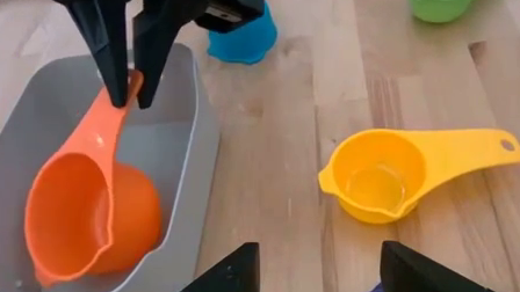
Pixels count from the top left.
If the yellow cup located at 388,166 stays put and the blue cup located at 240,46 is nudged so they separate, which way is the blue cup located at 240,46 nudged, left or right, as the camera sees it?
(1) left (2) right
=> 1
If the blue cup located at 240,46 were mistakenly moved to exactly where the yellow cup located at 388,166 is, would it shift to the left or right?
(1) right (2) left
=> 1
